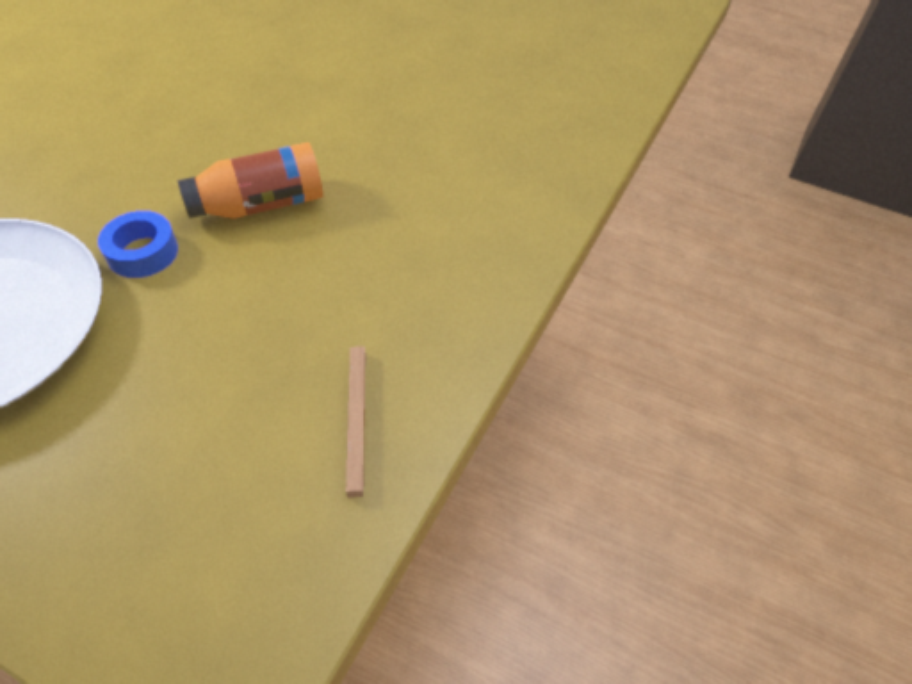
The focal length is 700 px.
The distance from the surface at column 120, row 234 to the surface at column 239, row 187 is 96 millimetres.
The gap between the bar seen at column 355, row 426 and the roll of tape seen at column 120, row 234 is 164 millimetres.
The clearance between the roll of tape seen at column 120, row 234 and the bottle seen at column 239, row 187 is 15 millimetres.
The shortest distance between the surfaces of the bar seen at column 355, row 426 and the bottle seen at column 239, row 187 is 148 millimetres.
